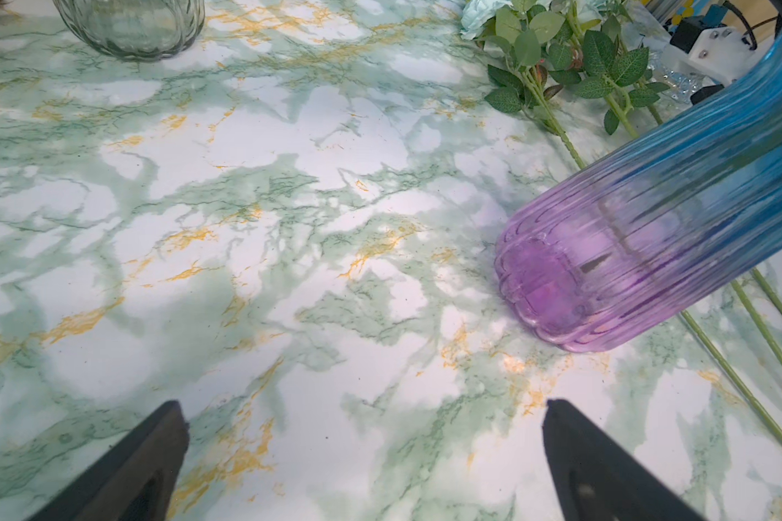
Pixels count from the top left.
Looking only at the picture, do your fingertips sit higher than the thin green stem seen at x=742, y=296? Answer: no
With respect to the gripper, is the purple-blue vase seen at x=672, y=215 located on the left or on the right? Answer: right
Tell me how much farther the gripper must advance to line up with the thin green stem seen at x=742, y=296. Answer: 21.4 cm
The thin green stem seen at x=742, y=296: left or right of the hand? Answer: right
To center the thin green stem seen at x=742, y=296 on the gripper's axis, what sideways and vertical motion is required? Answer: 36.3 cm right / 13.8 cm down
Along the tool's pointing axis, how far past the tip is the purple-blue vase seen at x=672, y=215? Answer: 10.9 cm
